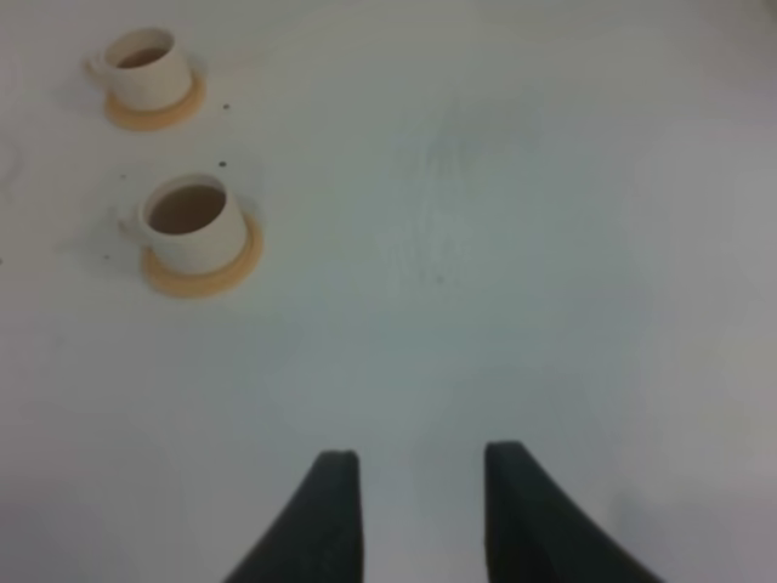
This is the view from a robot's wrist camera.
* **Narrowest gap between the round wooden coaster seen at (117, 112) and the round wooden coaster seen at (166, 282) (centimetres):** 12.9
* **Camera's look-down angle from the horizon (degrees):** 52
